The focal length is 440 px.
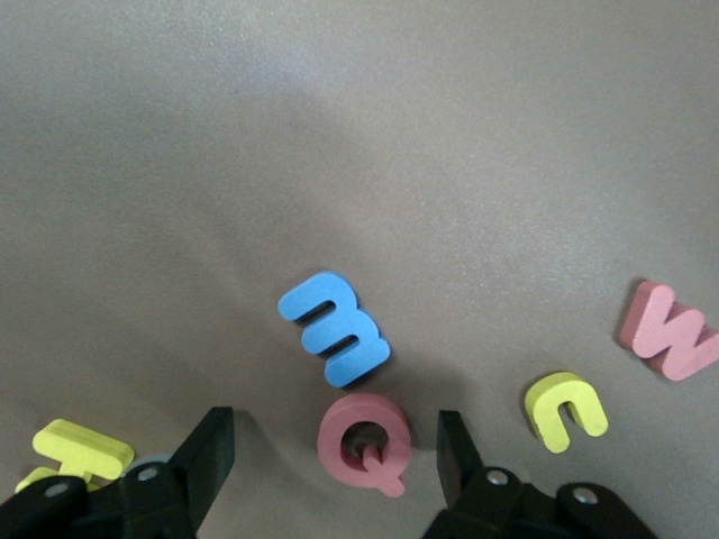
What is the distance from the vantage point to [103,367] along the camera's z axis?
0.496 feet

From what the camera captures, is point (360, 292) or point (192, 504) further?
point (360, 292)

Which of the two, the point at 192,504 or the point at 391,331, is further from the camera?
the point at 391,331

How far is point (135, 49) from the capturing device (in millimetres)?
134

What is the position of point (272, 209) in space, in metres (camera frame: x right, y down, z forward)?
(-0.030, -0.021, 0.143)

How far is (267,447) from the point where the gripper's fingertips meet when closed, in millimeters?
25

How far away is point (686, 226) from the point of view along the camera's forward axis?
0.475 ft

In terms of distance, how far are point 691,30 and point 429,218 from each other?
0.325 feet

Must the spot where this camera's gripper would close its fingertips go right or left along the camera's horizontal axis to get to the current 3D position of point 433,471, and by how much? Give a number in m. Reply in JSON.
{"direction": "right", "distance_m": 0.036}

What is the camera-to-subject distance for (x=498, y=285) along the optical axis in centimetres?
14.7

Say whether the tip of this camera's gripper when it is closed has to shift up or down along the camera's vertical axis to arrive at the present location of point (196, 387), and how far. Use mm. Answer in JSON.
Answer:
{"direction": "up", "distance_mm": 22}

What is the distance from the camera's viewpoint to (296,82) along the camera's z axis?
0.448ft

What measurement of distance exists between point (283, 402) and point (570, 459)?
10.6 centimetres

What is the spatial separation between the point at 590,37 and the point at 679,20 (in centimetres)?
2.7

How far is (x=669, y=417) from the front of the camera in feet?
0.510

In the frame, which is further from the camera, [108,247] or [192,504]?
[108,247]

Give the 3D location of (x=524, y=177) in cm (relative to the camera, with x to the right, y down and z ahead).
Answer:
(5.3, -3.1, 14.2)

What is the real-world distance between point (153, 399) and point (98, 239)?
58 millimetres

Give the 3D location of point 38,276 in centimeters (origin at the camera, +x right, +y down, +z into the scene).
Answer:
(-10.9, 0.1, 14.6)

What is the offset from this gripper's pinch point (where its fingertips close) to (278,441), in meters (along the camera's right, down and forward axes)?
(-0.020, -0.002, -0.008)

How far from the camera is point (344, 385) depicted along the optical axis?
15.2 cm

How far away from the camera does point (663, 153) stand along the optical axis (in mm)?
141

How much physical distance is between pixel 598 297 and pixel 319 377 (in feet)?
0.328

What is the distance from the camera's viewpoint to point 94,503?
0.358 feet
